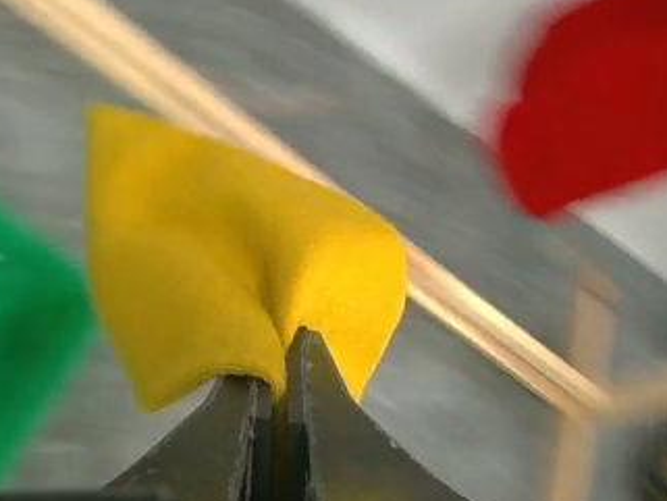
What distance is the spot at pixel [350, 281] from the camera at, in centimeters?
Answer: 16 centimeters.
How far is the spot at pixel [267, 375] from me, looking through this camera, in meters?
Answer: 0.12 meters.
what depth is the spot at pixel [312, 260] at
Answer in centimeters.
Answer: 16 centimeters.
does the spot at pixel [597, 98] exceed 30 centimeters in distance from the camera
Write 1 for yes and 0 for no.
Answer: 1
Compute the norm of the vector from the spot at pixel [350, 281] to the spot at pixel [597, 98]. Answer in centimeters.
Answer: 34 centimeters.
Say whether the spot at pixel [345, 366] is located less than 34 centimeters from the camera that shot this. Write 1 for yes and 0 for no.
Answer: 1
